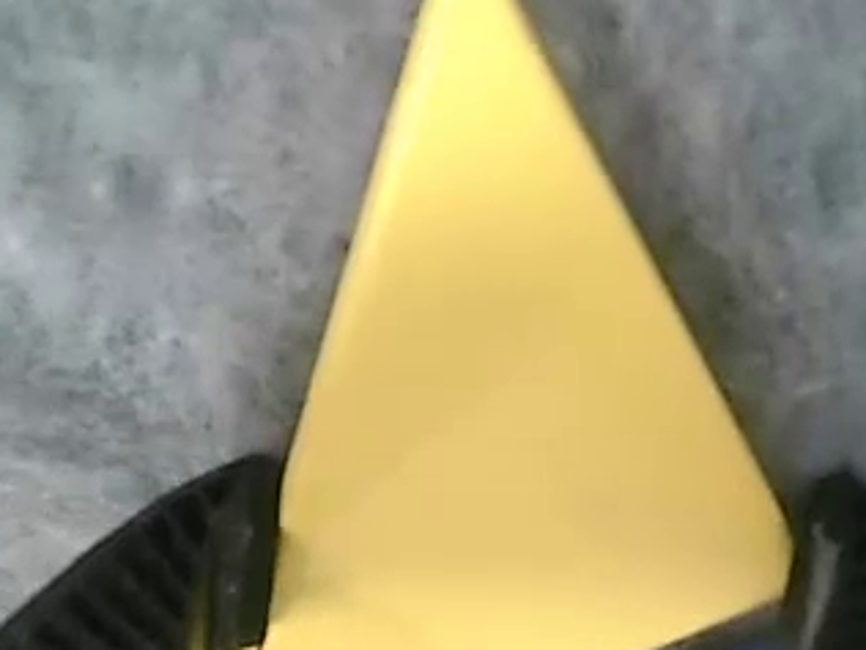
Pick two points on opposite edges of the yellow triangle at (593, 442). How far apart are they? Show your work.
True size ~ 4.1 cm
Opposite edges: (316, 365), (767, 491)
Size in pixels = sqrt((767 - 316)**2 + (491 - 365)**2) = 468 px
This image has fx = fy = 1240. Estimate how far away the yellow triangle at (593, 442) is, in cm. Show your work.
Depth = focal length * true size / size in pixels = 1240 * 4.1 / 468 = 10.9 cm
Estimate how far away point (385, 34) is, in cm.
9.7
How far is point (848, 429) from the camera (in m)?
0.113
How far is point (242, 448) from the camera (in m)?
0.117
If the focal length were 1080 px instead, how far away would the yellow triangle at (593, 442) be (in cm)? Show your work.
Depth = focal length * true size / size in pixels = 1080 * 4.1 / 468 = 9.5 cm
